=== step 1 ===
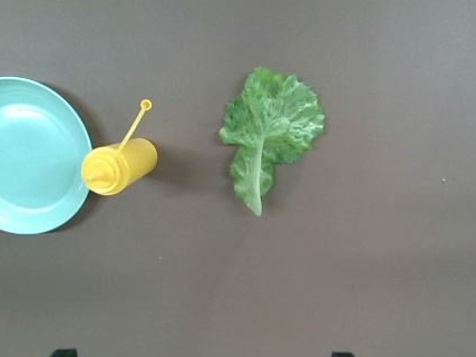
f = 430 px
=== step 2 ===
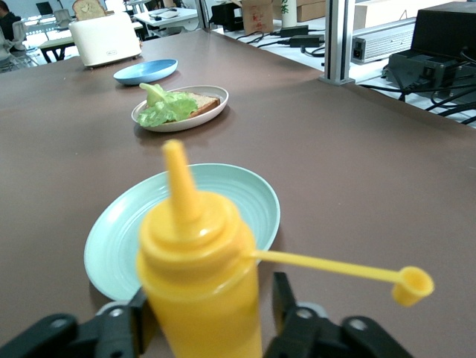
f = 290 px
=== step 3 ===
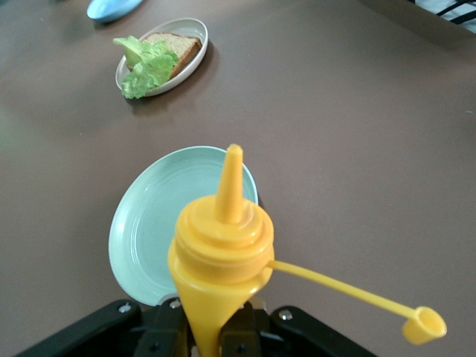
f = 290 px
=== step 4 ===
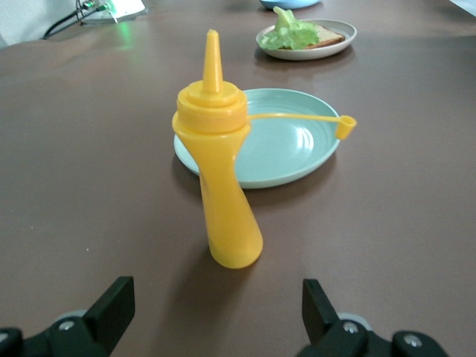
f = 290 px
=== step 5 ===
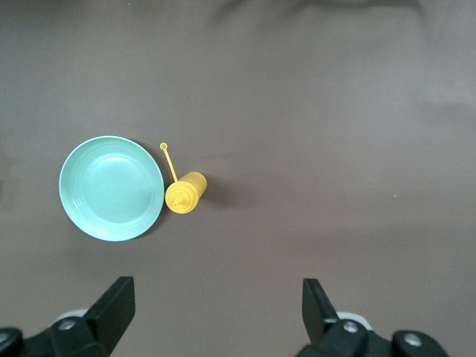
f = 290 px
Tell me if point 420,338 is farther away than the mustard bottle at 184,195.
no
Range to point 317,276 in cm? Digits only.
57.5
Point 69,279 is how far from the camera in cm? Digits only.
58.3
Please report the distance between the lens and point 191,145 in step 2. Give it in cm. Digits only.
47.9
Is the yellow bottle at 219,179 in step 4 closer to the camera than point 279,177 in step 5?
yes
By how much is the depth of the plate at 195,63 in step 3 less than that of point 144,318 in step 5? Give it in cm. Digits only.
10.2
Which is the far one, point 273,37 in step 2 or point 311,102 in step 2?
point 273,37 in step 2
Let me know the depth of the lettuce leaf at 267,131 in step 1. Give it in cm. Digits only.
52.5
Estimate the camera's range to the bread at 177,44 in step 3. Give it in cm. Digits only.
53.3
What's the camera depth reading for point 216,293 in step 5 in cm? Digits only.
58.2
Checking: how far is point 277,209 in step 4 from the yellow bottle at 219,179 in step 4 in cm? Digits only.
12.5
